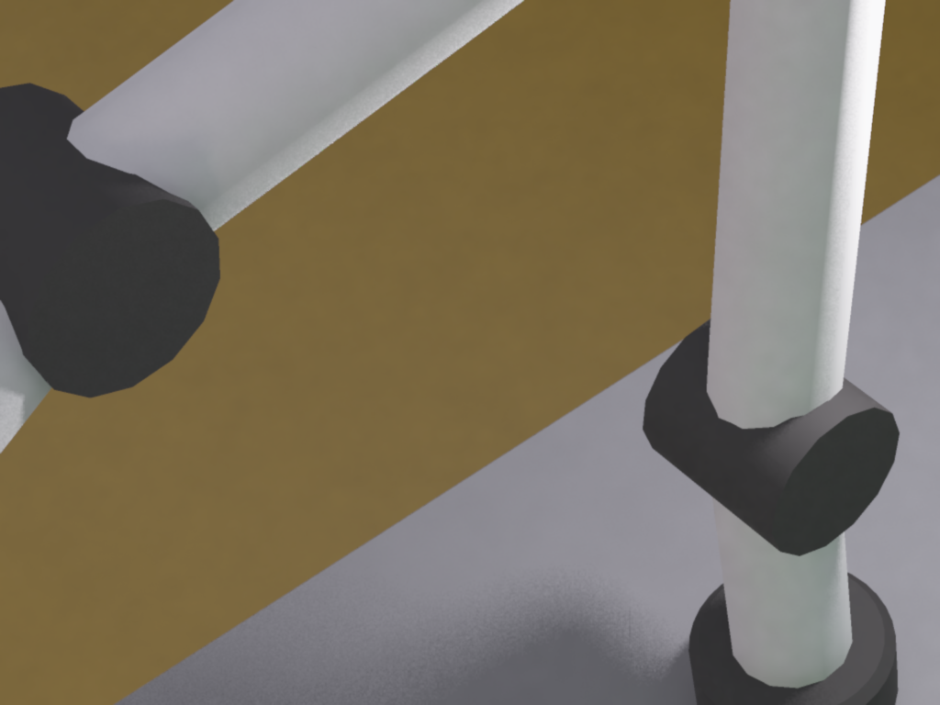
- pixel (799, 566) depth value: 0.899 m
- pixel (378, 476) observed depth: 2.109 m
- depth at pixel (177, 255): 0.666 m
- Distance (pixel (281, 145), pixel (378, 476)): 1.450 m
